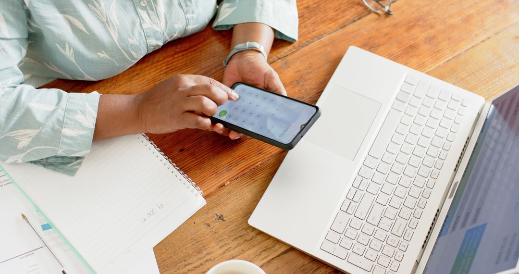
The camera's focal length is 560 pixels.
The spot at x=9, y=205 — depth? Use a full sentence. The spot at x=9, y=205 is at a depth of 91.6 centimeters.
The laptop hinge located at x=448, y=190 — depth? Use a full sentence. The laptop hinge located at x=448, y=190 is at a depth of 94.2 centimeters.
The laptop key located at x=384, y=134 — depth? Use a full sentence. The laptop key located at x=384, y=134 is at a depth of 98.2 centimeters.
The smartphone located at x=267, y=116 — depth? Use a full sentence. The smartphone located at x=267, y=116 is at a depth of 93.1 centimeters.
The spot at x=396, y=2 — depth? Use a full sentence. The spot at x=396, y=2 is at a depth of 115.5 centimeters.
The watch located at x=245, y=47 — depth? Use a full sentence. The watch located at x=245, y=47 is at a depth of 104.0 centimeters.
